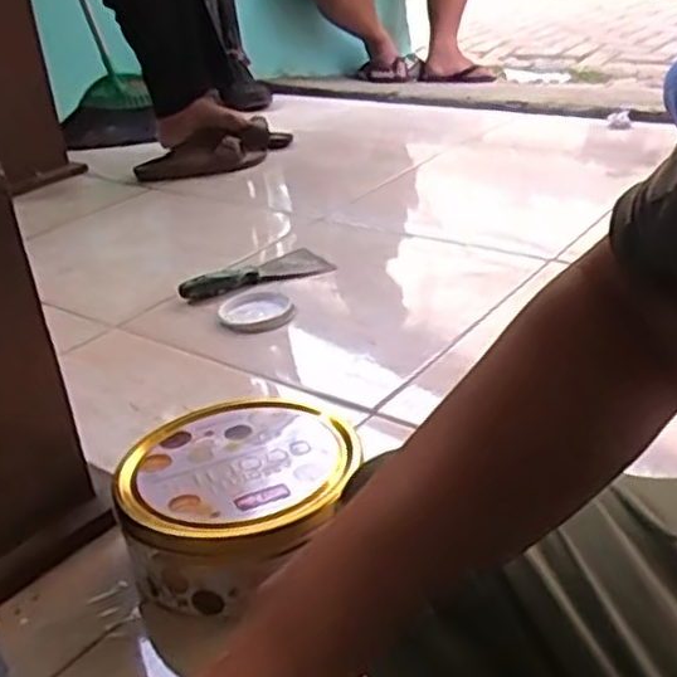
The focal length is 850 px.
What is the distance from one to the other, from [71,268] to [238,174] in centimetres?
44.3

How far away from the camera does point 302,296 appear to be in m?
1.060

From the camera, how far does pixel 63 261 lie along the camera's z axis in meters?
1.267

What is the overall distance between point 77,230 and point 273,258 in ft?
1.362

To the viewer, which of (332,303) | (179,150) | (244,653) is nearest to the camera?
(244,653)

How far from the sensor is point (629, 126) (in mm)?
1594

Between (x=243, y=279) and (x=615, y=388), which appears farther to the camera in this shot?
(x=243, y=279)

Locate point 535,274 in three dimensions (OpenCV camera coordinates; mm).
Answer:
(247, -80, 1045)

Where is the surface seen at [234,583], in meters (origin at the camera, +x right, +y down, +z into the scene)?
(-0.070, 0.168, 0.599)

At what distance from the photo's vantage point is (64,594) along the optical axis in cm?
65.4

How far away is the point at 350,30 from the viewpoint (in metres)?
2.746

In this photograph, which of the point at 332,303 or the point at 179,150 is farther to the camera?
the point at 179,150

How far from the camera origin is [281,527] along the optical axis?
0.588 m

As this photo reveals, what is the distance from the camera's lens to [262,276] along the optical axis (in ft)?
3.682

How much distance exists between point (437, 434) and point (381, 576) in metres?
0.064

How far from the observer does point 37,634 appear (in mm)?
621

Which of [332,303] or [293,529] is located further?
[332,303]

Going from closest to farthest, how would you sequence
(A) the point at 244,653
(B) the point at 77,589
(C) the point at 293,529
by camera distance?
(A) the point at 244,653, (C) the point at 293,529, (B) the point at 77,589

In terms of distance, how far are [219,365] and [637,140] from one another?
1.010 metres

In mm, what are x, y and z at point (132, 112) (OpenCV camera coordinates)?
(-469, -521, 1953)

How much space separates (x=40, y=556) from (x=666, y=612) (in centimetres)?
48.6

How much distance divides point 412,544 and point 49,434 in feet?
1.551

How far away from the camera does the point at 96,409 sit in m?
0.890
